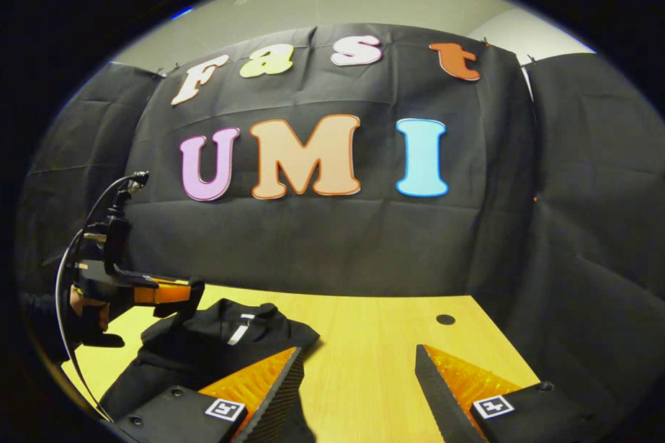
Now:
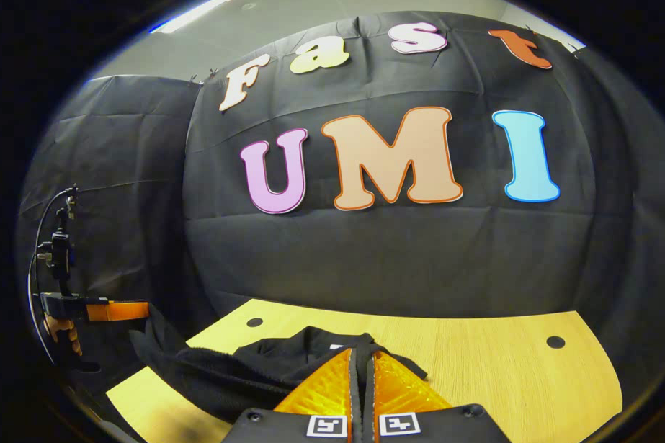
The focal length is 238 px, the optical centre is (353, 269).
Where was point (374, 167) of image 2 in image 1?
[288, 164]
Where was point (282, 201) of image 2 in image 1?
[209, 190]
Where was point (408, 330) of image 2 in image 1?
[309, 305]
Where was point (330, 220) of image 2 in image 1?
[248, 207]
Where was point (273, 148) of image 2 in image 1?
[208, 143]
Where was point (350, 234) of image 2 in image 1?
[264, 220]
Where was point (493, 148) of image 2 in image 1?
[391, 151]
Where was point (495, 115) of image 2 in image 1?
[399, 123]
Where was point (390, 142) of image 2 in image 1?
[303, 144]
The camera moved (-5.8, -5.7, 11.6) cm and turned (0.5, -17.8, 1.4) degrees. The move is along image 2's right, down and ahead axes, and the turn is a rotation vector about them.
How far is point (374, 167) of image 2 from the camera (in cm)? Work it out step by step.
Same point in image 1: (288, 164)
Lens distortion: too large to triangulate
Depth: about 58.7 cm
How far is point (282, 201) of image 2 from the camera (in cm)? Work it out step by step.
Same point in image 1: (209, 190)
Lens distortion: too large to triangulate
Depth: about 71.9 cm
